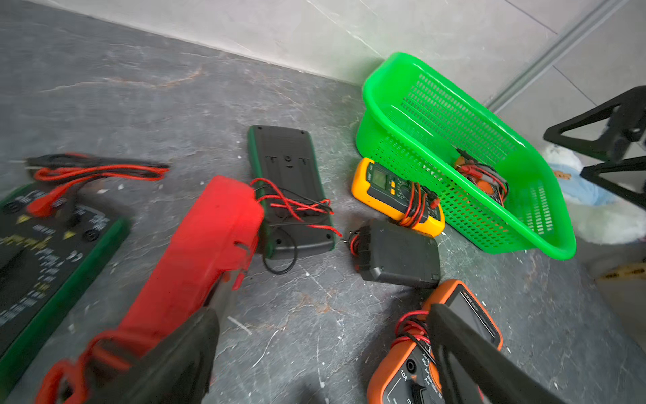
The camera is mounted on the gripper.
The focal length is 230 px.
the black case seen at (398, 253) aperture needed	2.5 inches.
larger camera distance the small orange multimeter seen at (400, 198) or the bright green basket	The bright green basket.
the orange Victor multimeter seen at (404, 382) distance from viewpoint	8.0 inches.
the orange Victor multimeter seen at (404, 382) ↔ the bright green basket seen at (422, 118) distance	17.9 inches.
